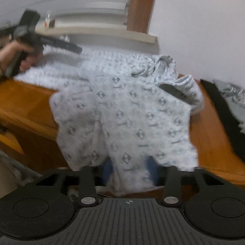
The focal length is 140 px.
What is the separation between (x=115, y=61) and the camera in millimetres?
356

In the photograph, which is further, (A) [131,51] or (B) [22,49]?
(A) [131,51]

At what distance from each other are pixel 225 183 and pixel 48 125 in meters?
0.209

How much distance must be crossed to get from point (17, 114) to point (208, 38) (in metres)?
0.614

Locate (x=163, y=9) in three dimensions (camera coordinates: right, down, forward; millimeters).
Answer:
(137, -406, 366)

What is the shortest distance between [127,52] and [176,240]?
0.562m

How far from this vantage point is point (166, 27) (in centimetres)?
40.6

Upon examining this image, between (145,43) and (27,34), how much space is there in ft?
1.315

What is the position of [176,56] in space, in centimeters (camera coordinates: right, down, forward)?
(20.1, -25.3, 46.2)

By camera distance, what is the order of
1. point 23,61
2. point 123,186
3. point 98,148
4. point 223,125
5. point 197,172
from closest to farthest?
1. point 197,172
2. point 123,186
3. point 98,148
4. point 223,125
5. point 23,61

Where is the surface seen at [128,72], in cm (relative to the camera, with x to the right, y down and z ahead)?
(1.3, -11.7, 31.5)

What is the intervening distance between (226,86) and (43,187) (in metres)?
0.516

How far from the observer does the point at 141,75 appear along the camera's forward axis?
1.048 feet

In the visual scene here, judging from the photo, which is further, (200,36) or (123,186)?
(200,36)

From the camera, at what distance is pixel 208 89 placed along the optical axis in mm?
370

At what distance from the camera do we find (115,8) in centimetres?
45.1

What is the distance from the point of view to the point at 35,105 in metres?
0.206

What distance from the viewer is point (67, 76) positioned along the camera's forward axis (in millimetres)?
263

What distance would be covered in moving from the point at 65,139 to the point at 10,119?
123 millimetres

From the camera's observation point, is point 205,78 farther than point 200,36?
Yes

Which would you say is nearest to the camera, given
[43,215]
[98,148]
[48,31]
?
[43,215]

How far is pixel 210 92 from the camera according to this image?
352mm

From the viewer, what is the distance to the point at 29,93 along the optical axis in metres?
0.231
